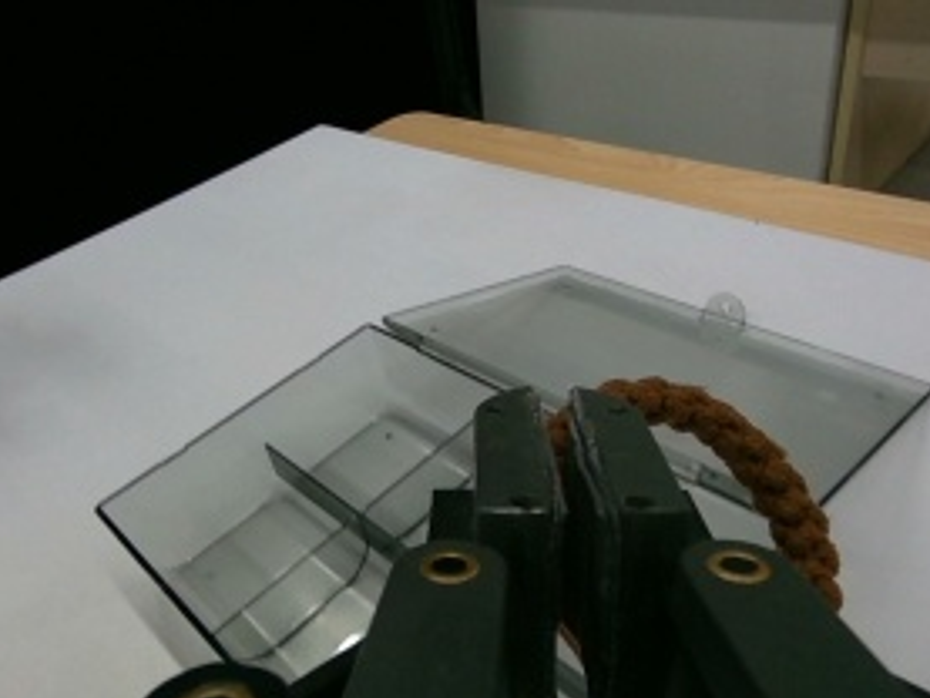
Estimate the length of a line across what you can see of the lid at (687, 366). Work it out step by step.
Physical size ~ 20.2 cm
Endpoints: (474, 292), (883, 435)
Size in the image = sqrt((883 - 474)**2 + (435 - 292)**2) = 433 px
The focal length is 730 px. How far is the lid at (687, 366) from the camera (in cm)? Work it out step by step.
Depth = focal length * physical size / size in the image = 730 * 20.2 / 433 = 34.1 cm
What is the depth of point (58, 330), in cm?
43.1
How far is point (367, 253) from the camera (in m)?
0.439
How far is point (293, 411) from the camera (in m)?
0.281
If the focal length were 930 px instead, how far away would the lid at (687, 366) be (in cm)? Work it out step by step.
Depth = focal length * physical size / size in the image = 930 * 20.2 / 433 = 43.4 cm
